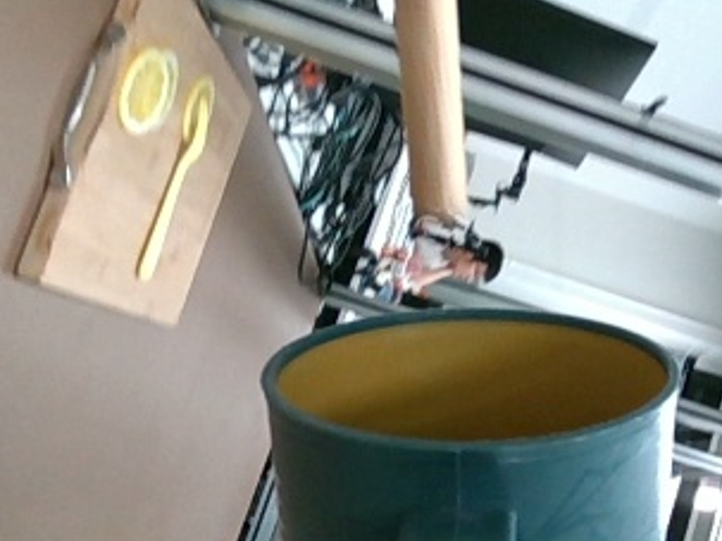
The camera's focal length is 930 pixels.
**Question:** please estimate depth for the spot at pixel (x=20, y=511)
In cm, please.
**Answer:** 77.1 centimetres

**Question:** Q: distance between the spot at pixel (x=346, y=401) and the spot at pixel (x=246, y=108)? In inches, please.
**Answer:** 31.6 inches

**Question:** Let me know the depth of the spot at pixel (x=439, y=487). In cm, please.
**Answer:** 14.2 centimetres

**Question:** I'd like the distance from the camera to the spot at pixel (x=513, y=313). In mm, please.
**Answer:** 208 millimetres

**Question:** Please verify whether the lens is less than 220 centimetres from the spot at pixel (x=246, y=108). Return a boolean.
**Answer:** True

